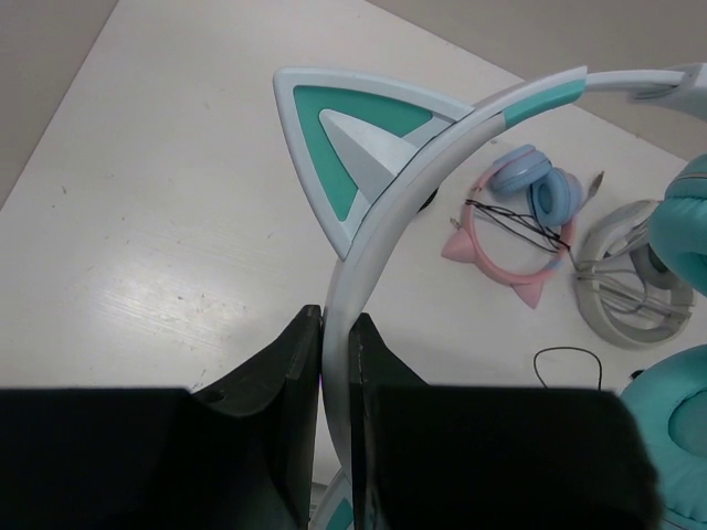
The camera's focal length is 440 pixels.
distance from camera to the spot at pixel (523, 66): 28 inches
point-to-point distance the spot at pixel (73, 158)–the spot at pixel (523, 66): 27 inches
camera-to-spot at pixel (236, 257) distance: 21 inches
depth margin the spot at pixel (221, 345) over the spot at pixel (371, 254): 16 inches
